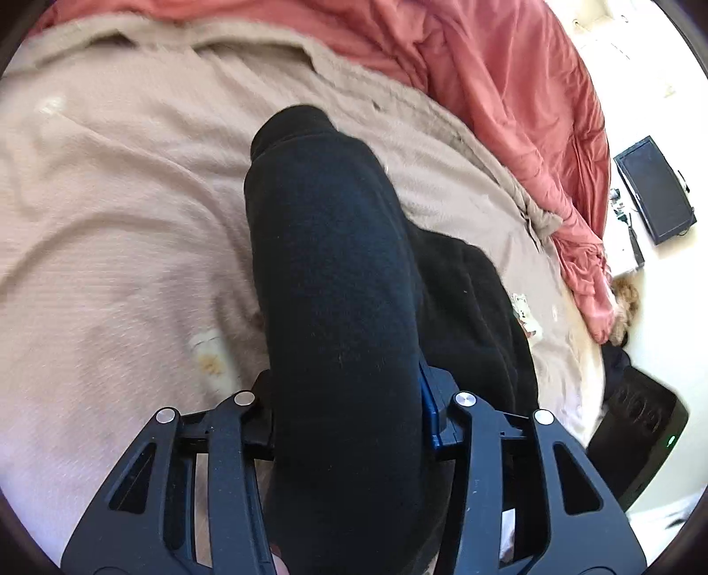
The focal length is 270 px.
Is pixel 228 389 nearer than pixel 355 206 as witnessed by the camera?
No

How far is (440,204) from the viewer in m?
0.297

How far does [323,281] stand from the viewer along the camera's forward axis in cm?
8.2

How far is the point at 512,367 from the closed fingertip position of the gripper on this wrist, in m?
0.107

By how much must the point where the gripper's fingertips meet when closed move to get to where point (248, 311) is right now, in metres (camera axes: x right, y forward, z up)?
(-0.061, 0.021, 0.018)

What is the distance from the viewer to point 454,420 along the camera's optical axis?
75 mm

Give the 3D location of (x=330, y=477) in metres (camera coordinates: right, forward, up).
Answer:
(-0.006, 0.062, -0.055)

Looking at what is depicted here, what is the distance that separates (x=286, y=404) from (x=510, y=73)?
622mm

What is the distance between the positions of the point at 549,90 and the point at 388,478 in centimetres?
73.3

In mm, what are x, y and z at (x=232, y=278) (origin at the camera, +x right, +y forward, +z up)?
(-72, 152, 3)

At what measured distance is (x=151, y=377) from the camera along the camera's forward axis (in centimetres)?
10.4

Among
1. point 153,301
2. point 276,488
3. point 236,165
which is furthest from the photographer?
point 236,165

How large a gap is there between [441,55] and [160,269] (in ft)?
1.546

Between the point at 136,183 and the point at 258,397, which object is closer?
the point at 258,397

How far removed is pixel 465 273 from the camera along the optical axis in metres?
0.162

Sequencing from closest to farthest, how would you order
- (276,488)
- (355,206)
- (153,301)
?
(276,488), (355,206), (153,301)

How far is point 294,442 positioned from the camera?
67 mm

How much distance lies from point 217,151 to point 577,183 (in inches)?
37.12

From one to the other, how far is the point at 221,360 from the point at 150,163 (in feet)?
0.450

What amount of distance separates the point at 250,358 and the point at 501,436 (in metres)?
0.130

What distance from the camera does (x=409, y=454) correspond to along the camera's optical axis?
7.1cm

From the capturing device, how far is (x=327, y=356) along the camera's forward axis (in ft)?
0.248

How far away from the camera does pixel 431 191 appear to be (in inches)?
11.55

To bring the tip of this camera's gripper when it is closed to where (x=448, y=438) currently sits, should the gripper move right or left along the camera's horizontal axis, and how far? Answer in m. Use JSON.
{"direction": "right", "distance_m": 0.028}

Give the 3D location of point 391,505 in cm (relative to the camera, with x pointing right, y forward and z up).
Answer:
(1.1, 6.0, -6.6)

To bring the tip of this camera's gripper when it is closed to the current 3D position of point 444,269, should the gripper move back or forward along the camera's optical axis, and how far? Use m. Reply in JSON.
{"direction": "forward", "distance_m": 0.023}

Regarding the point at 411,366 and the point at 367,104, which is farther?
the point at 367,104
